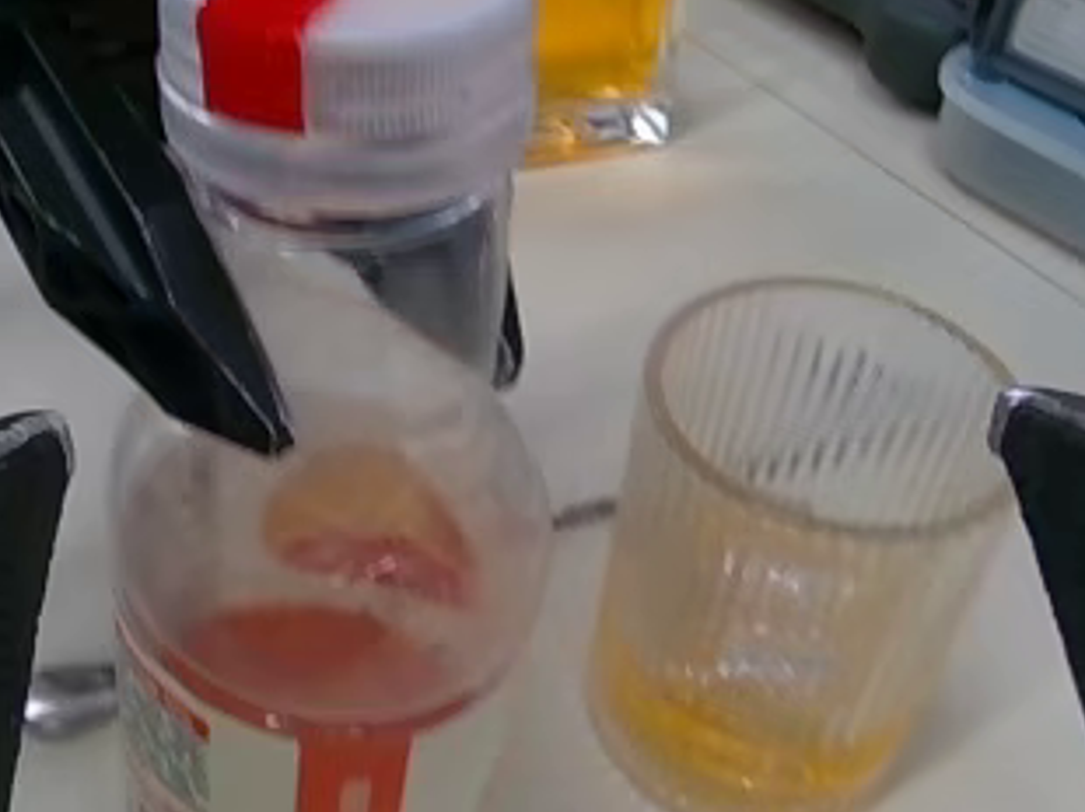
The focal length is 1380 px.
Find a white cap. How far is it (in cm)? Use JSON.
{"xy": [341, 22], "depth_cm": 12.8}
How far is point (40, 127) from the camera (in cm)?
17.0
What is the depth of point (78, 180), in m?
0.162
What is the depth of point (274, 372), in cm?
15.2
